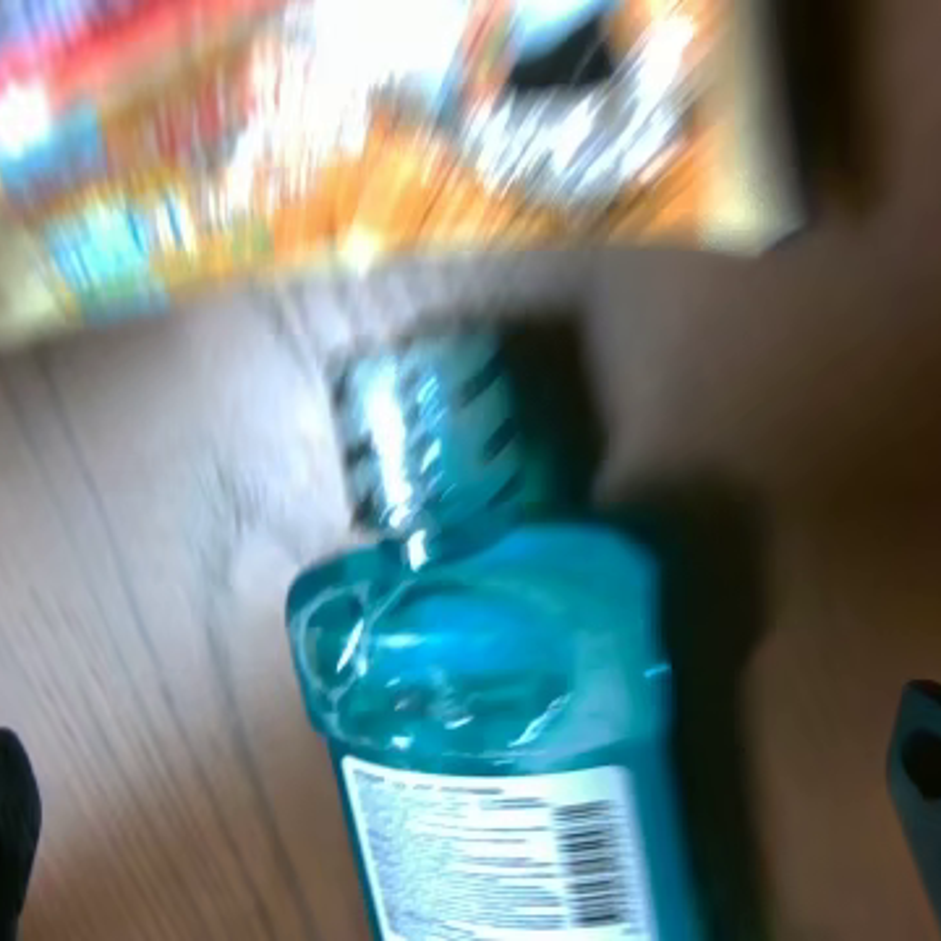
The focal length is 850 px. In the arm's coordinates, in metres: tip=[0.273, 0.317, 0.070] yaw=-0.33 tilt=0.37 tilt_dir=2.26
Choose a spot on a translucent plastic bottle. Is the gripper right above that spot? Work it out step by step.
Translucent plastic bottle: at (474, 626)
Going straight down, the gripper lands at: (533, 603)
Offset right in the picture ≈ -0.010 m
Offset up in the picture ≈ -0.005 m
Picture right, in the arm's axes = (cos(yaw), sin(yaw)) = (cos(-0.33), sin(-0.33)) = (0.946, -0.324)
Picture up, in the arm's axes = (-sin(yaw), cos(yaw)) = (0.324, 0.946)
Move = offset right × picture right + offset up × picture up = -0.010 × (0.946, -0.324) + (-0.005) × (0.324, 0.946) = (-0.011, -0.001) m
Target = tip + move = (0.273, 0.317) + (-0.011, -0.001) = (0.262, 0.316) m
Distance to move = √((-0.011)² + (-0.001)²) = 0.011 m
Lined up (within 0.02 m)? 0.011 < 0.02, so yes
